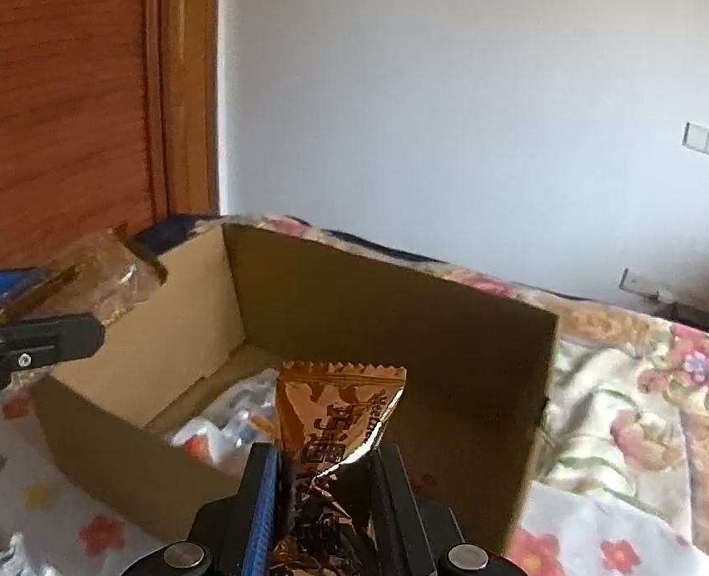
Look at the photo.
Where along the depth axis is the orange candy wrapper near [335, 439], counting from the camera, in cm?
11.4 centimetres

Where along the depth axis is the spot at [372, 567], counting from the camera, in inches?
3.9 inches

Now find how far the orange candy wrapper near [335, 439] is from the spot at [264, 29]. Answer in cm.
214.5 centimetres

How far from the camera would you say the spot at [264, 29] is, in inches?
75.4 inches

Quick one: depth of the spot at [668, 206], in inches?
62.7 inches

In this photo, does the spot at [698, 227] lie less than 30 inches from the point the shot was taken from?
no

